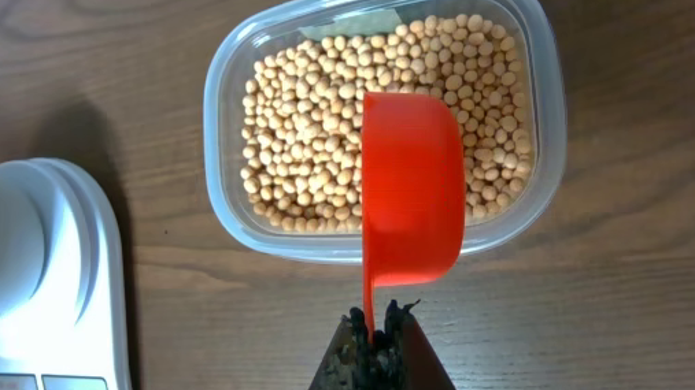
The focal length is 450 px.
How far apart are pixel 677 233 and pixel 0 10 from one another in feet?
1.777

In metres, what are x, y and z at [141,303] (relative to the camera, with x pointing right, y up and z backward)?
(-0.149, -0.079, -0.329)

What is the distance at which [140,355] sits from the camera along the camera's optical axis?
0.328 m

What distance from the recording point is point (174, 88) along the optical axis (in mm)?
324

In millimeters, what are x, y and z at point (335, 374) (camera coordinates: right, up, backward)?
(-2, -30, -74)

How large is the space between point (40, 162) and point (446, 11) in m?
0.313

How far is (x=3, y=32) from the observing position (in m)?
0.405

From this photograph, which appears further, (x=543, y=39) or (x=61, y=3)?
(x=61, y=3)

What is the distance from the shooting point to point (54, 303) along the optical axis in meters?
0.311

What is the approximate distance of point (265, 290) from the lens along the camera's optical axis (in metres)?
0.289

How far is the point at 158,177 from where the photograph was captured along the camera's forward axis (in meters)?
0.327

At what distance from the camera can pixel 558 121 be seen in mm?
166

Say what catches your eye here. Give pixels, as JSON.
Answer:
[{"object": "clear tub", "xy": [544, 114]}, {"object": "red scoop", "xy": [411, 182]}]

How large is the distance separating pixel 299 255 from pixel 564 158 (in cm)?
11.5

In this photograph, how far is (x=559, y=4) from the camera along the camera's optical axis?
8.94 inches

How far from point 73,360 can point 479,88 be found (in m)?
0.329

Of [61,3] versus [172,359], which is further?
[61,3]

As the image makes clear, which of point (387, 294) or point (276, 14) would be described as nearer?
point (276, 14)
